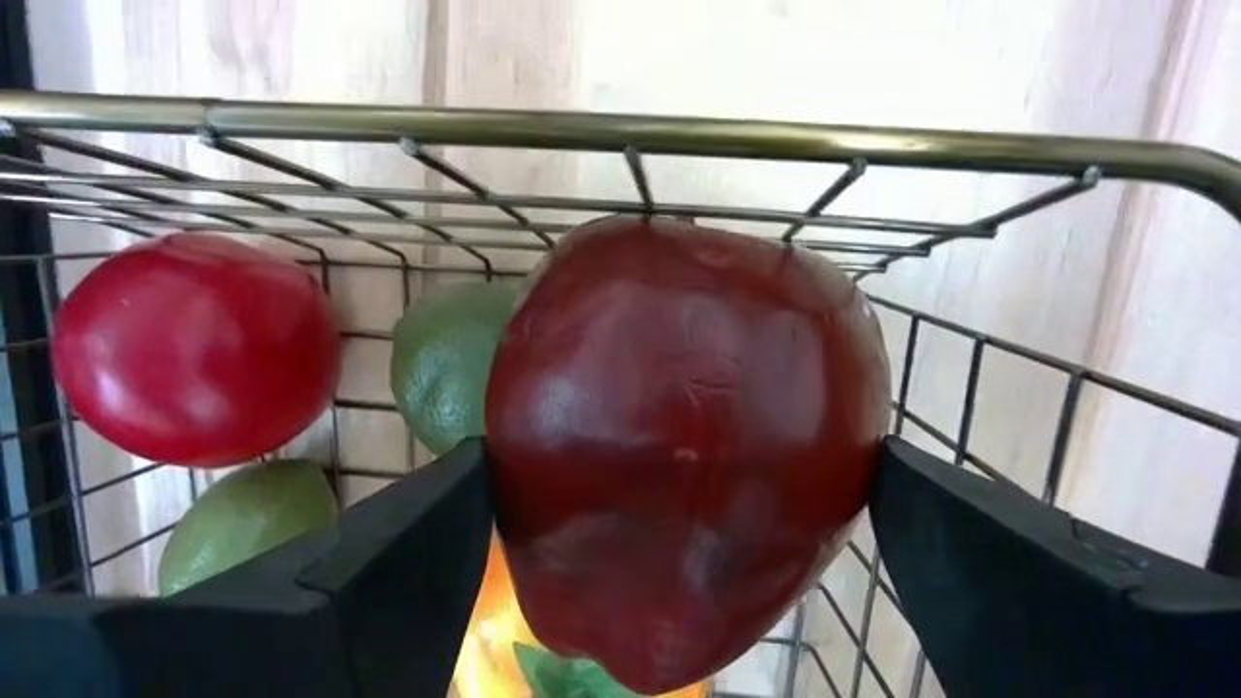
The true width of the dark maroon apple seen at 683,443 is 6.2 cm.
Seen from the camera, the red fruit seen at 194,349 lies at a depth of 16.3 cm.
